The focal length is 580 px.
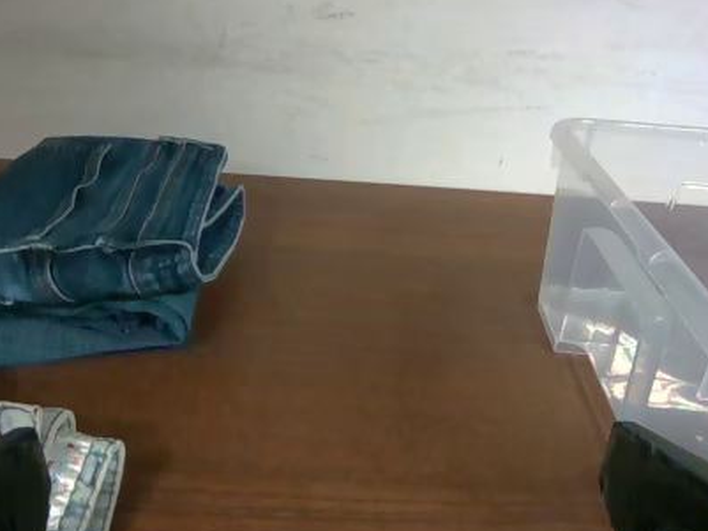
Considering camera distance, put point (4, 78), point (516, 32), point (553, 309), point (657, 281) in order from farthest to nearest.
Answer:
point (4, 78), point (516, 32), point (553, 309), point (657, 281)

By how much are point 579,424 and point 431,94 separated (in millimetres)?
358

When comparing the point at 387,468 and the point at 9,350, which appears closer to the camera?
the point at 387,468

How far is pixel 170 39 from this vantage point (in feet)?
1.825

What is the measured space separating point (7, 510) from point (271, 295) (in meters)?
0.351

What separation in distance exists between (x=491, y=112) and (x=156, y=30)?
1.130 feet

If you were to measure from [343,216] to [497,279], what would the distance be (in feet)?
0.532

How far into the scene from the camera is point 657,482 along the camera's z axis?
0.271ft

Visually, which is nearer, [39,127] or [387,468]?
[387,468]

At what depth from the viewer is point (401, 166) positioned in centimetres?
61.6

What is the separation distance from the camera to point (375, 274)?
0.467 metres

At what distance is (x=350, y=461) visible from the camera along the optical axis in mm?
308

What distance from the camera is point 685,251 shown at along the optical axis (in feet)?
1.455

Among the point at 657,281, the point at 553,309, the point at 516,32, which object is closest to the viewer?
the point at 657,281

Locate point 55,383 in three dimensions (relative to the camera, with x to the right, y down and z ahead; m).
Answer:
(-0.180, 0.071, 0.338)

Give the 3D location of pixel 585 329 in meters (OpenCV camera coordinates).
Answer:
(0.151, 0.041, 0.381)

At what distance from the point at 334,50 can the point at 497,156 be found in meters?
0.201

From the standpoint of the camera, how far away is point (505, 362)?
0.385 m

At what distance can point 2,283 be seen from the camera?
13.34 inches

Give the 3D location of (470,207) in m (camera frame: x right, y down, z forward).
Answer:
(0.118, -0.059, 0.588)

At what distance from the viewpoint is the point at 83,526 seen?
235 mm

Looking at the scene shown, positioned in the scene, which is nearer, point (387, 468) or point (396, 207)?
point (387, 468)

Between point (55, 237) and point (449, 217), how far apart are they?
0.352 meters
